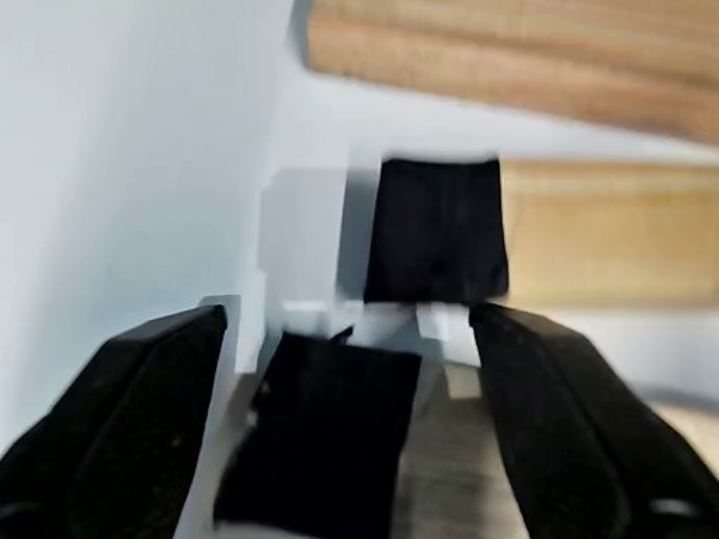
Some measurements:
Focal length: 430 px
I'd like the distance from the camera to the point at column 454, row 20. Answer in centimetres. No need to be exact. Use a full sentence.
The point at column 454, row 20 is at a depth of 12 centimetres.

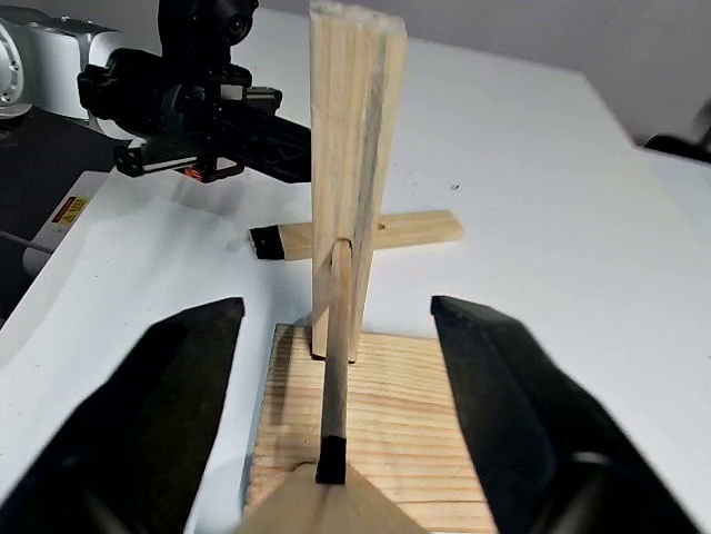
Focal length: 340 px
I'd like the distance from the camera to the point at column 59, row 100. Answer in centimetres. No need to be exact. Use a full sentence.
The point at column 59, row 100 is at a depth of 22 centimetres.

